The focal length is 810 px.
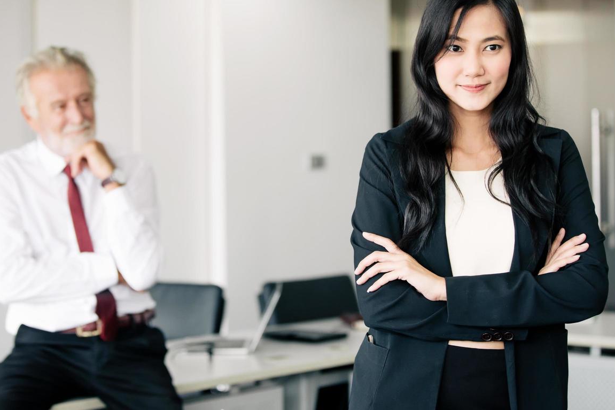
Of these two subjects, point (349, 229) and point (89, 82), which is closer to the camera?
point (89, 82)

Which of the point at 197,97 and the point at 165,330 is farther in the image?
the point at 197,97

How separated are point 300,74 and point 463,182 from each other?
4203mm

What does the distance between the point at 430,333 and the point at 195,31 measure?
14.2 ft

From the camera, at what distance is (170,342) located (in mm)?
3435

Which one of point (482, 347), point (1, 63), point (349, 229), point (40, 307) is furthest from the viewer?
point (349, 229)

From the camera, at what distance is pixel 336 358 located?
3144 millimetres

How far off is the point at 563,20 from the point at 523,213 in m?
4.63

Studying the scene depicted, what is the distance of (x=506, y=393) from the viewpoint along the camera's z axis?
5.74 feet

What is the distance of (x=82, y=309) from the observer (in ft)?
9.11

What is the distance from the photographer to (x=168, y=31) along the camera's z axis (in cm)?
559

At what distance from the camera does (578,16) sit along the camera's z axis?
5.96 metres

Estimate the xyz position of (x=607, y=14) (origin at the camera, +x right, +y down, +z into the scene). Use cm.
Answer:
(216, -137, 587)

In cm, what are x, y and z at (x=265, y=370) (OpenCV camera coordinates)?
(-15, 60, 295)

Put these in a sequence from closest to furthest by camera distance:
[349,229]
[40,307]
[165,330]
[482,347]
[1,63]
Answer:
[482,347] → [40,307] → [165,330] → [1,63] → [349,229]

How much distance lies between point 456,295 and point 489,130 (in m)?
0.42

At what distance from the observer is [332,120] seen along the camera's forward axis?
6113 mm

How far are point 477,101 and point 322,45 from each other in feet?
14.2

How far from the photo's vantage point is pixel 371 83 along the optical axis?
6261mm

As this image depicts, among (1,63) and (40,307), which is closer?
(40,307)

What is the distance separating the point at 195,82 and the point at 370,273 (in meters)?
4.05

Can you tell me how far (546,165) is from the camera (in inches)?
74.4

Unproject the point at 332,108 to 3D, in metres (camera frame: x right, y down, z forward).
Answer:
(0.19, -0.73, 6.11)
